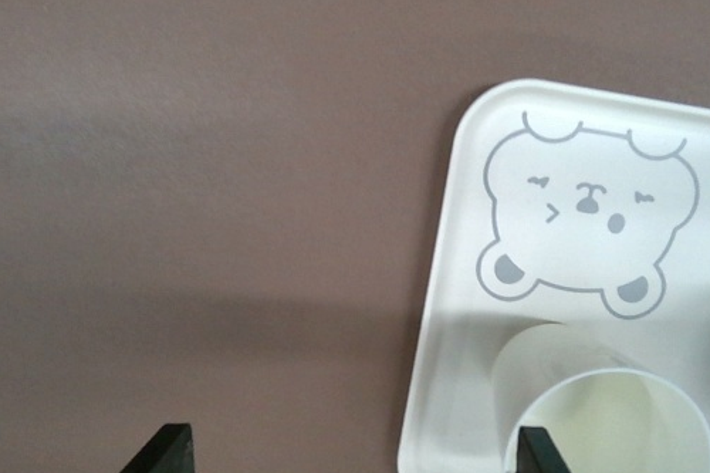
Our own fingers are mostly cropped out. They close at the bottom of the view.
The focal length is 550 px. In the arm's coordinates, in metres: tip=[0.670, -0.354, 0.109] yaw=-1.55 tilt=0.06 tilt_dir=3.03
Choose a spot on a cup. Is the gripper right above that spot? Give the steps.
Cup: pixel (632, 439)
Spot straight below the gripper: (370, 336)
Error right in the image ≈ 0.121 m
Error up in the image ≈ -0.043 m
Image right, in the arm's axes = (cos(yaw), sin(yaw)) = (cos(-1.55), sin(-1.55)) = (0.021, -1.000)
Image up, in the arm's axes = (-sin(yaw), cos(yaw)) = (1.000, 0.021)
Move = error right · image right + error up · image up = 0.121 · (0.021, -1.000) + (-0.043) · (1.000, 0.021) = (-0.040, -0.122) m
Goal = tip + move = (0.670, -0.354) + (-0.040, -0.122) = (0.630, -0.476) m
Length of the move = √((-0.040)² + (-0.122)²) = 0.128 m
Lined up (within 0.02 m)? 0.128 ≥ 0.02, so no
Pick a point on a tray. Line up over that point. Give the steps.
Tray: pixel (679, 223)
Spot straight below the gripper: (370, 336)
Error right in the image ≈ 0.153 m
Error up in the image ≈ 0.055 m
Image right, in the arm's axes = (cos(yaw), sin(yaw)) = (cos(-1.55), sin(-1.55)) = (0.021, -1.000)
Image up, in the arm's axes = (-sin(yaw), cos(yaw)) = (1.000, 0.021)
Move = error right · image right + error up · image up = 0.153 · (0.021, -1.000) + 0.055 · (1.000, 0.021) = (0.058, -0.152) m
Goal = tip + move = (0.670, -0.354) + (0.058, -0.152) = (0.728, -0.506) m
Length of the move = √(0.058² + (-0.152)²) = 0.163 m
Lined up before the move (within 0.02 m)? 0.163 ≥ 0.02, so no
